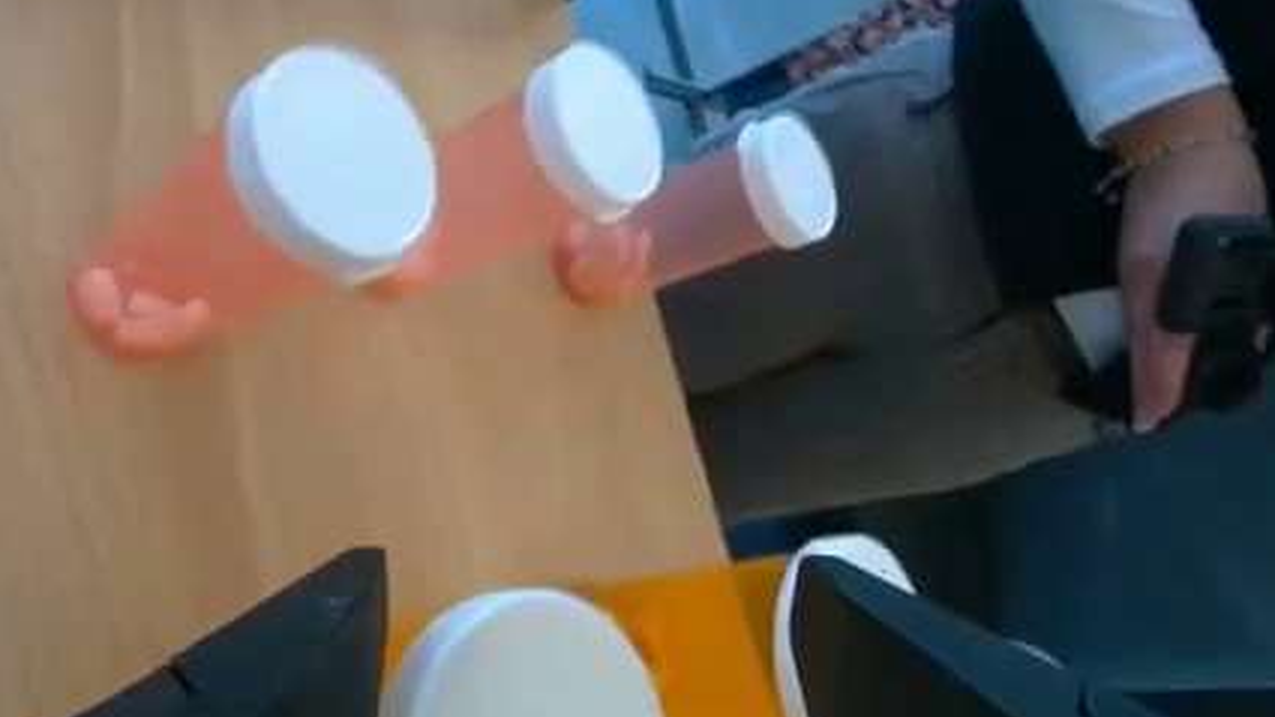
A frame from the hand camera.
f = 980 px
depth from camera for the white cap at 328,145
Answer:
The estimated depth of the white cap at 328,145 from the camera is 5.2 inches.
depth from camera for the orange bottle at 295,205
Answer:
The estimated depth of the orange bottle at 295,205 from the camera is 5.0 inches.
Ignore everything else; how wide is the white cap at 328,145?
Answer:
The white cap at 328,145 has a width of 1.2 inches.
